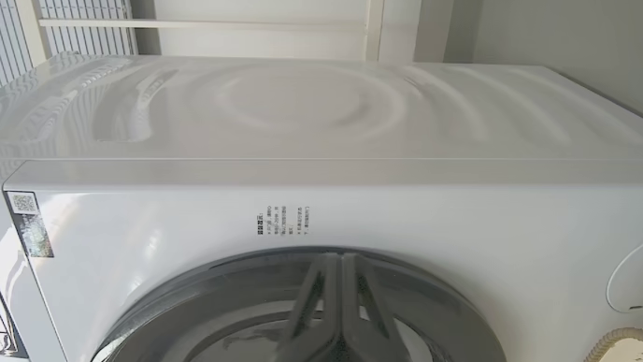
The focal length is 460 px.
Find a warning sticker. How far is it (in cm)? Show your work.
Pixel: (285, 220)
Endpoints: (254, 220), (310, 220)
Size in the image = 310 − 254 = 56 px
True size ≈ 5.0 cm
Depth = focal length × true size / size in the image = 460 × 5.0 / 56 = 41.1 cm
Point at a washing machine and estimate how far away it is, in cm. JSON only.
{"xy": [115, 213], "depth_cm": 39.6}
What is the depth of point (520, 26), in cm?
91.6
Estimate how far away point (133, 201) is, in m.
0.392
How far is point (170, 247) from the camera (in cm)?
41.6
